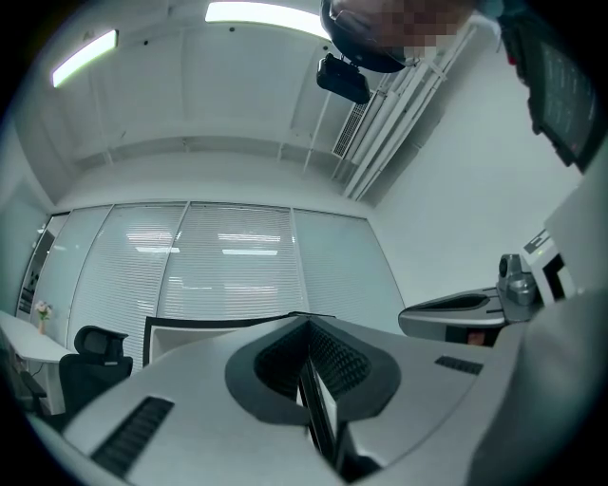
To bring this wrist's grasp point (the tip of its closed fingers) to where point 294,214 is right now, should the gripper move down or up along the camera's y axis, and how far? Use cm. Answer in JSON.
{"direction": "up", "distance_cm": 36.2}

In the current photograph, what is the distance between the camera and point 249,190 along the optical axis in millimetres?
1448

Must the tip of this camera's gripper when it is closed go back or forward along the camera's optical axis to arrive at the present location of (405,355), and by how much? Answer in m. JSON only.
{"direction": "back", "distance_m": 0.062}

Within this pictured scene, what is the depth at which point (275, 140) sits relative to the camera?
1.65 metres

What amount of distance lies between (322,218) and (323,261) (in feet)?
1.73

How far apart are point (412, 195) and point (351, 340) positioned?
1.91m

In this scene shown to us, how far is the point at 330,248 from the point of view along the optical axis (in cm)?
138.9

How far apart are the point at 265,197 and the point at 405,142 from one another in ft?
6.29

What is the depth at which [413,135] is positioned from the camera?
1.29 m

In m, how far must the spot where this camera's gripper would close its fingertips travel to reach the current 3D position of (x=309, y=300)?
1.01

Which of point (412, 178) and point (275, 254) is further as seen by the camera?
point (412, 178)

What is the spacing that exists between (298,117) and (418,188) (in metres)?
1.71

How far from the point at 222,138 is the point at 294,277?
2.09 m

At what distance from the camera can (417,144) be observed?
4.168 ft

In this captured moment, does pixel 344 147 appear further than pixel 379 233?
No

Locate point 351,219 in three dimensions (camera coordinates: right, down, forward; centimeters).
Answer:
(56.9, -31.2, 173.8)

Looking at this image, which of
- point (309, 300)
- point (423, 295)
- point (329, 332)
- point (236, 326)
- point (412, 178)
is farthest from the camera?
point (412, 178)

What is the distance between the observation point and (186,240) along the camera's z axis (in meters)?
0.98

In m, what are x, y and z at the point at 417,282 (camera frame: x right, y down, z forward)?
(1.177, 0.402, 1.279)

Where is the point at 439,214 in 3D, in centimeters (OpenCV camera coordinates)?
(132.3, -30.6, 111.5)

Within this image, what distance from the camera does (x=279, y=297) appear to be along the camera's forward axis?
1.00m

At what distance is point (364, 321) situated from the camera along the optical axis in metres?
1.07

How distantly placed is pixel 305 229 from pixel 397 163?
1545 millimetres

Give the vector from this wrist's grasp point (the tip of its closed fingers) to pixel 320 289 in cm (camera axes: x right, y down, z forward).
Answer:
(10.6, 30.7, 102.0)

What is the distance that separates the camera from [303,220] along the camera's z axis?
4.825 feet

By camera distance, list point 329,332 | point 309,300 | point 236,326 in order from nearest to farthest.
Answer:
point 329,332
point 236,326
point 309,300

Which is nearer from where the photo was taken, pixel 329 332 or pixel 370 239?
pixel 329 332
